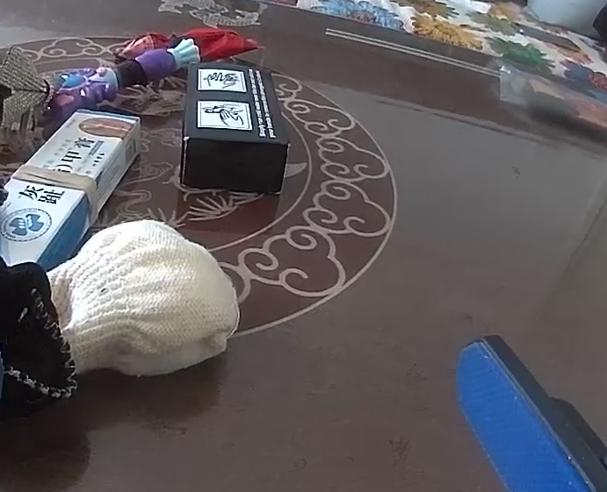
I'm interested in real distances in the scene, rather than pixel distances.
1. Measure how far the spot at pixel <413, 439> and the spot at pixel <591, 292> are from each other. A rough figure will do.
17 cm or so.
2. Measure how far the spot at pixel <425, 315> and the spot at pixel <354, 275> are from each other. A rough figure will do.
4 cm or so.
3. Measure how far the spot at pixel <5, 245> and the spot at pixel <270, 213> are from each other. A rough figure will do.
14 cm or so.
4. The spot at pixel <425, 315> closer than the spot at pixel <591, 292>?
Yes
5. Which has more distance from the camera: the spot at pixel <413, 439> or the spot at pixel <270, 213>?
The spot at pixel <270, 213> is farther.
